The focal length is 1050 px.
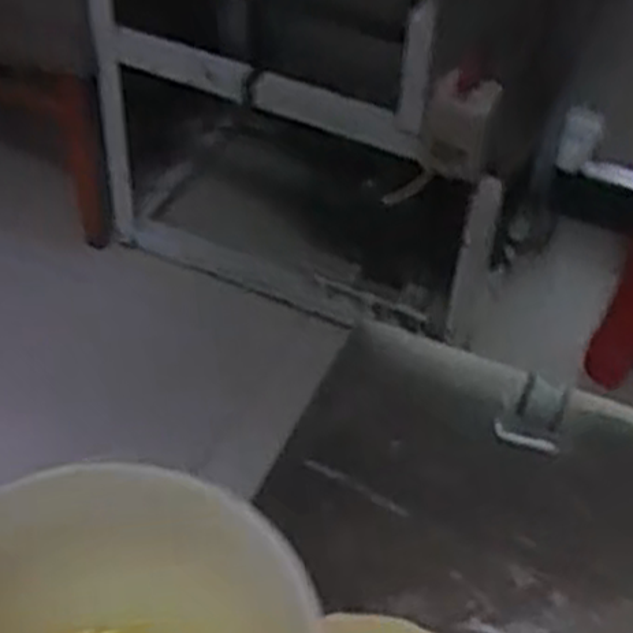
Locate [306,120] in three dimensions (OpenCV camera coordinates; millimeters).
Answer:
(-16, -300, 1681)

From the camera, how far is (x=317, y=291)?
189.8 cm

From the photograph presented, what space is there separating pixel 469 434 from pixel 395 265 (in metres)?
1.153

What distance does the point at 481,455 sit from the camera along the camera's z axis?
0.637 m

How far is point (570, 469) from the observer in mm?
637

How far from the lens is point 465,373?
66.8 centimetres

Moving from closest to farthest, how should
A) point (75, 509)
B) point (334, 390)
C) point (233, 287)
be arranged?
point (75, 509), point (334, 390), point (233, 287)

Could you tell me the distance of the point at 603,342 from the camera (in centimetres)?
181.4

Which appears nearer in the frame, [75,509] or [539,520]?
[75,509]

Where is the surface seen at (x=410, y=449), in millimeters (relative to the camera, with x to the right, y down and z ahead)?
(58, 82, 645)

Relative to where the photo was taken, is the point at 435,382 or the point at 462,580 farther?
the point at 435,382

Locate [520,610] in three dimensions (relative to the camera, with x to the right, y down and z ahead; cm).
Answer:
(10.9, 15.8, 55.5)

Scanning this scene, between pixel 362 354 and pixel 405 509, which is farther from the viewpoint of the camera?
pixel 362 354

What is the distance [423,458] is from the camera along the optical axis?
632 millimetres

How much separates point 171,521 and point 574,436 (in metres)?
0.357

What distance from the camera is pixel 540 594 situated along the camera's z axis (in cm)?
56.4

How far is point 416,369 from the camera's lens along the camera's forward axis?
2.182ft

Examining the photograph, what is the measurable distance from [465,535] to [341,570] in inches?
3.08

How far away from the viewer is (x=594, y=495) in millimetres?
621

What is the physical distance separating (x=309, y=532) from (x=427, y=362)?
0.150 metres

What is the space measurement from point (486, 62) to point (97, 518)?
114.7cm

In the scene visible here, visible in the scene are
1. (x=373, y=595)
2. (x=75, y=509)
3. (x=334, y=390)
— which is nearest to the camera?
(x=75, y=509)

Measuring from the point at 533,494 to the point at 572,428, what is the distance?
0.064m
